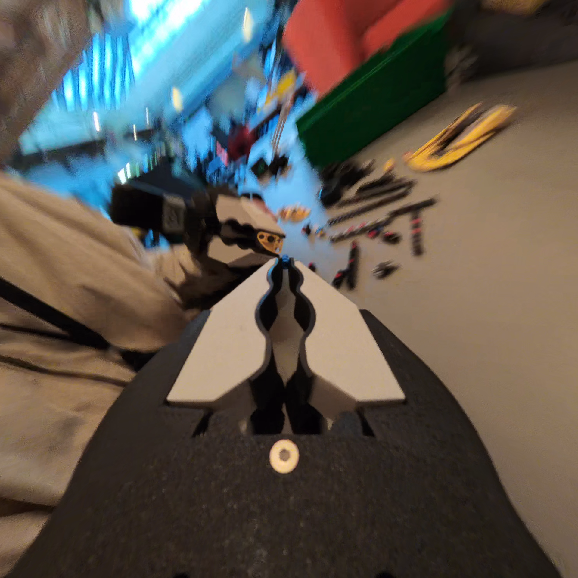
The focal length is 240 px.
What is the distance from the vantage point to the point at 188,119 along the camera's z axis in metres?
4.857

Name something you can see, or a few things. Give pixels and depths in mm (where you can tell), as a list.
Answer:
- yellow panel assembly [456, 141]: 303 mm
- small blue pin [284, 259]
- green bin [369, 119]: 464 mm

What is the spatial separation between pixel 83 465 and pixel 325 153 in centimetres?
56.1

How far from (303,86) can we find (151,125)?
3855 mm

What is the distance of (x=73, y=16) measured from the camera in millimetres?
3285

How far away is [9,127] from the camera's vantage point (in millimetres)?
3661

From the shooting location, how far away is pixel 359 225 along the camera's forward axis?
31.6 centimetres

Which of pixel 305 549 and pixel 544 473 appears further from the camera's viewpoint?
pixel 544 473

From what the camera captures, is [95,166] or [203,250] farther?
[95,166]

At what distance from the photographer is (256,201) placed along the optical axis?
0.942ft

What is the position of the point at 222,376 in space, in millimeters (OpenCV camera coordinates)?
(-19, 25, 70)

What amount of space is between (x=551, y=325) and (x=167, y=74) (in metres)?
6.217

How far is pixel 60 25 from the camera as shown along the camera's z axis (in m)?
3.286

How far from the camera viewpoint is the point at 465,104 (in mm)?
377

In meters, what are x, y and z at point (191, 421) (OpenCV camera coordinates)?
(-0.024, 0.032, 0.060)

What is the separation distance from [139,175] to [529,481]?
1.488m

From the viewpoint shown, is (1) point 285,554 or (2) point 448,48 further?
(2) point 448,48

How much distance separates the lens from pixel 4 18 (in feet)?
9.971
